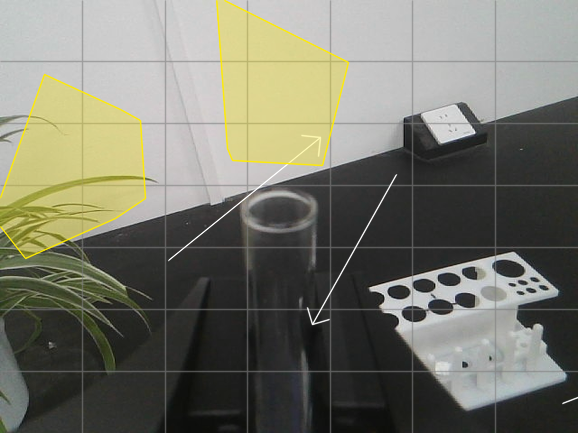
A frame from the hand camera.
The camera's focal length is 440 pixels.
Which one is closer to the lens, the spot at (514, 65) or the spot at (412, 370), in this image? the spot at (412, 370)
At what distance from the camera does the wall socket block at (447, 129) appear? approximately 92.7 centimeters
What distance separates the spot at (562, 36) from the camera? approximately 100.0 centimeters
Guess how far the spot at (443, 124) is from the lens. approximately 93.3 centimeters
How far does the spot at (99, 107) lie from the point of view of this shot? approximately 75.6 centimeters
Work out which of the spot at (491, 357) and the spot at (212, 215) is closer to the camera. the spot at (491, 357)
